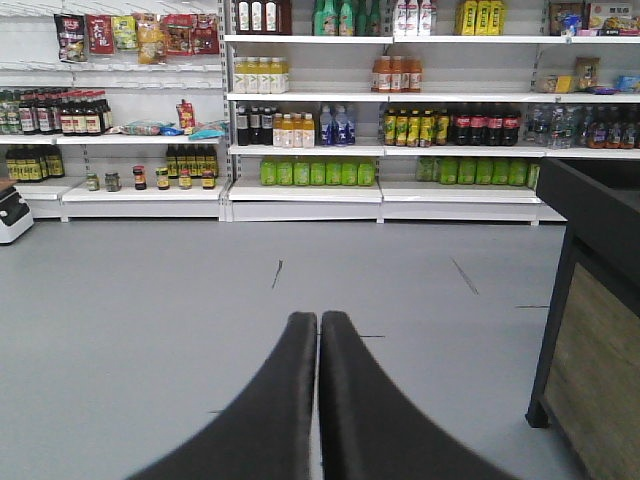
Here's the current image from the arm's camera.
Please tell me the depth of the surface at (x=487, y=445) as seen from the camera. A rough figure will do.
1.3 meters
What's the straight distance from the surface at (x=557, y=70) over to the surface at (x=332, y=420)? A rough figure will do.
3.3 meters
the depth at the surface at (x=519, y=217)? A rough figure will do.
2.8 meters
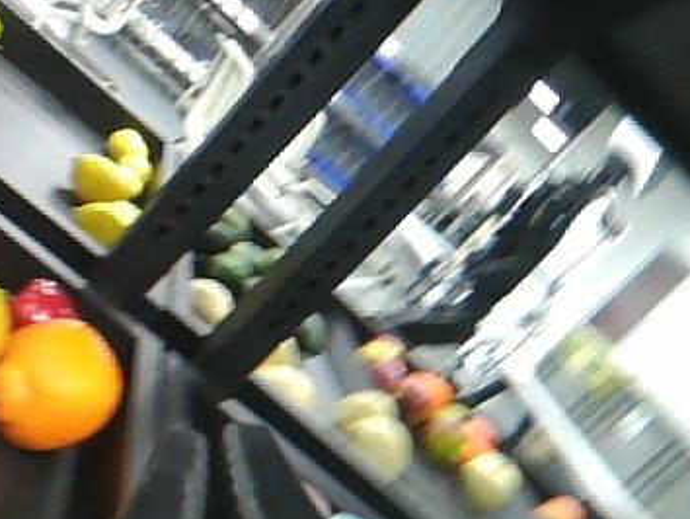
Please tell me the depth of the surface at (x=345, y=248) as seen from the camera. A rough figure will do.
0.9 meters
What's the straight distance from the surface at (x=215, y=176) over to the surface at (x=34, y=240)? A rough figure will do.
0.2 meters
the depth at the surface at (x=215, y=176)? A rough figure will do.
0.8 meters
